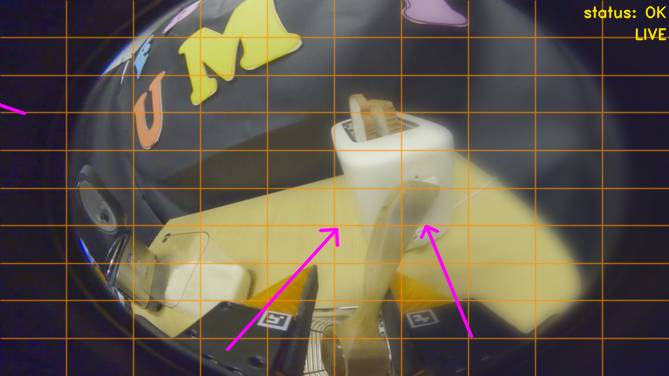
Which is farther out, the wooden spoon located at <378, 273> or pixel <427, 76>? Pixel <427, 76>.
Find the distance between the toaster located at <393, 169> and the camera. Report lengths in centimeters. 16.3 centimeters.
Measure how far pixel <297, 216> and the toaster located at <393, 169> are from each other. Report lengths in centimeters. 26.0 centimeters.
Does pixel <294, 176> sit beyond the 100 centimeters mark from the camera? Nope.
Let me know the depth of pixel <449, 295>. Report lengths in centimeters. 15.0 centimeters.
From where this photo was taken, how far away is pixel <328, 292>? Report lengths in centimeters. 20.6 centimeters.
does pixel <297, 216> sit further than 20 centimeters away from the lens Yep.
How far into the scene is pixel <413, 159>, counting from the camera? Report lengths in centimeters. 16.0 centimeters.
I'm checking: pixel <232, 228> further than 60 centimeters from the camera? Nope.
